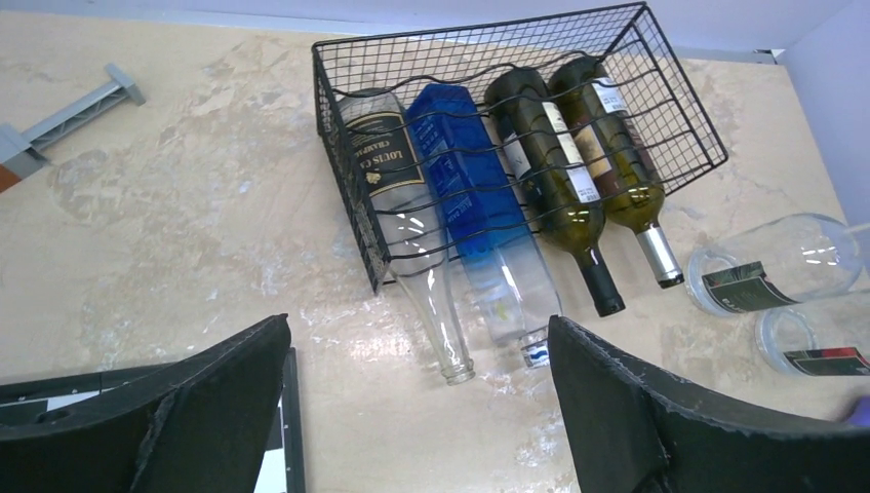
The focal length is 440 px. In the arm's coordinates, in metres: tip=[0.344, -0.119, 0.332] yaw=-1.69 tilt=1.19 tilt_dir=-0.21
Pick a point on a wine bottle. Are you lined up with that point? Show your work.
Wine bottle: pixel (372, 112)
Spot straight below the gripper: (358, 377)
Error right in the picture ≈ -0.008 m (measured in the arm's xy plane; from this camera angle, the point appears right of the landing spot)
Error up in the picture ≈ 0.242 m
Picture right, in the arm's axes = (cos(yaw), sin(yaw)) = (cos(-1.69), sin(-1.69)) = (-0.119, -0.993)
Picture up, in the arm's axes = (-sin(yaw), cos(yaw)) = (0.993, -0.119)
Move = error right × picture right + error up × picture up = -0.008 × (-0.119, -0.993) + 0.242 × (0.993, -0.119) = (0.241, -0.021) m
New position = tip + move = (0.344, -0.119) + (0.241, -0.021) = (0.585, -0.140) m
Length of the move = √(0.241² + (-0.021)²) = 0.242 m
Lined up (within 0.02 m)? 0.242 ≥ 0.02, so no
